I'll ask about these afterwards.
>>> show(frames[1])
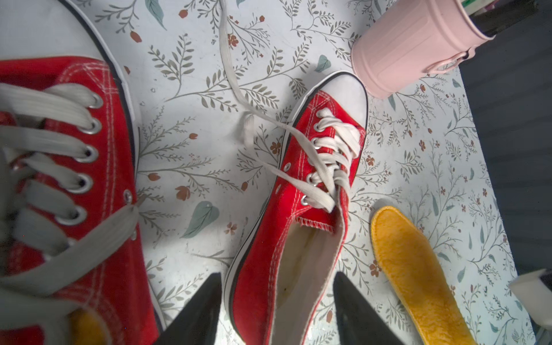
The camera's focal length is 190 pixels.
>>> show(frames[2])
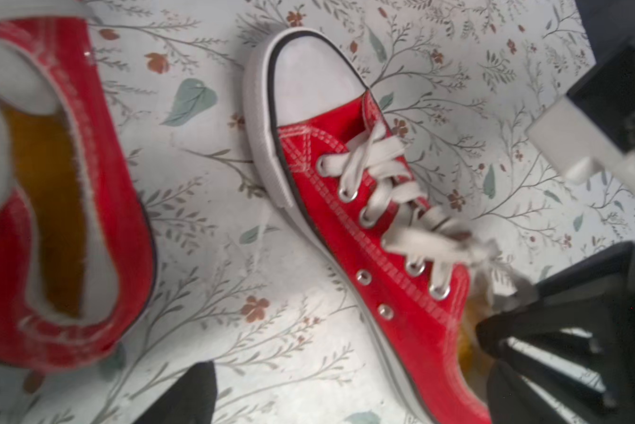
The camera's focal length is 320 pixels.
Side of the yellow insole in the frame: left.
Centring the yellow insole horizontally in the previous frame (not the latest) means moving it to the left.
